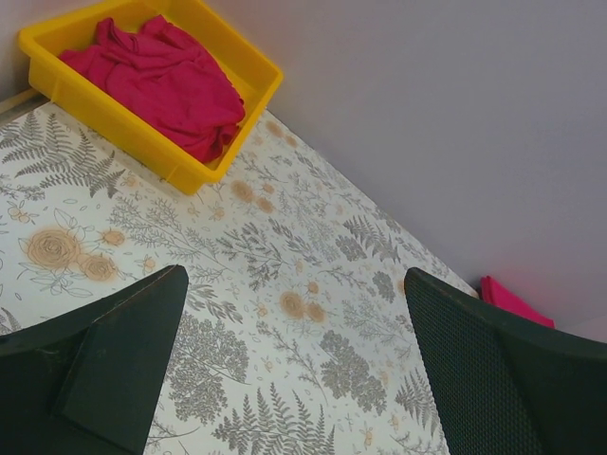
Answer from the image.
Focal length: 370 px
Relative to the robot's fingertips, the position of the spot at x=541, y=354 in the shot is lower.
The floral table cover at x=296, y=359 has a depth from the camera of 0.453 m.
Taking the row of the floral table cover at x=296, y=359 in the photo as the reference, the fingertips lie above it.
